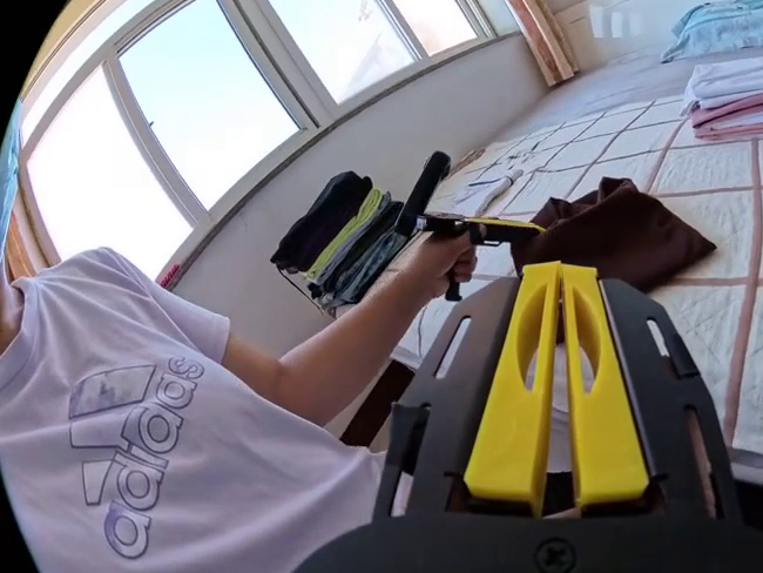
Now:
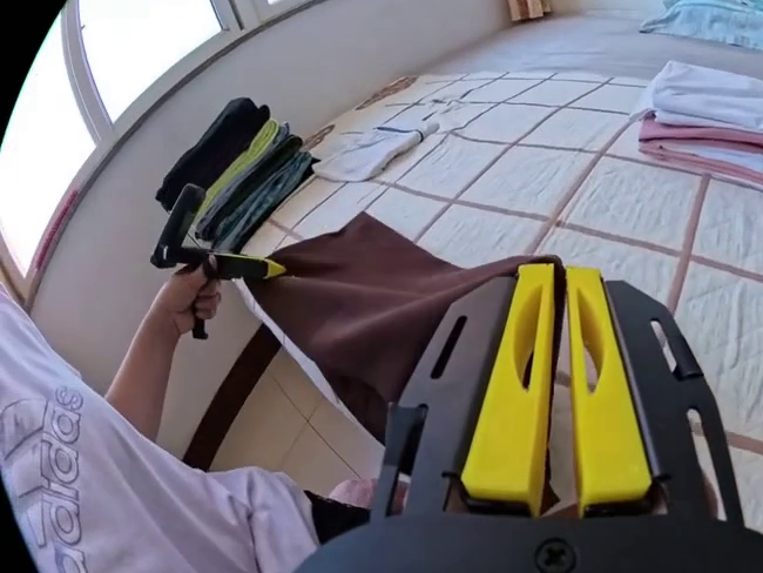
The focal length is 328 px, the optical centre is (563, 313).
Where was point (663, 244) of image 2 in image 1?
[737, 186]
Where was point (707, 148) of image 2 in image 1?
[747, 116]
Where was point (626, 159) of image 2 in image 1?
[688, 147]
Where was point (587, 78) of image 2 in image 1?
[633, 107]
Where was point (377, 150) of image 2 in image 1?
[475, 199]
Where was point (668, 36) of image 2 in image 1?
[688, 59]
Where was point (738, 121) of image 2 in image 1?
[762, 86]
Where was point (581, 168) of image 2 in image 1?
[654, 162]
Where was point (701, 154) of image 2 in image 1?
[744, 123]
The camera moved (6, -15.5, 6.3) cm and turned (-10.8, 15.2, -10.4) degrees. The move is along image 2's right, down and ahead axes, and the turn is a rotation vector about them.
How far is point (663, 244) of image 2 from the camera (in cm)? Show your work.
In image 1: (737, 186)
Lens distortion: too large to triangulate
Depth: about 40.3 cm
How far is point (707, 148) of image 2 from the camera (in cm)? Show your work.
In image 1: (747, 116)
Lens distortion: too large to triangulate
Depth: about 45.1 cm
